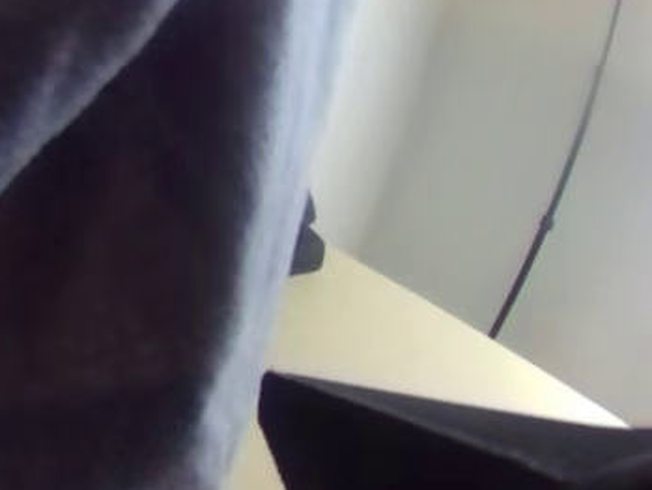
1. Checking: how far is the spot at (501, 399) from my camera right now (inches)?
around 21.8 in
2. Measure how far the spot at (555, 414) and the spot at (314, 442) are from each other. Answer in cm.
around 53.8 cm
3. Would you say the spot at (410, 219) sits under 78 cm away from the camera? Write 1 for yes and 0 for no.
0
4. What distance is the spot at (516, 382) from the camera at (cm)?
around 59.8 cm
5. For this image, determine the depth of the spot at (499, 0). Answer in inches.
around 67.2 in
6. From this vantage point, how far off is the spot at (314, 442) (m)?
around 0.096 m
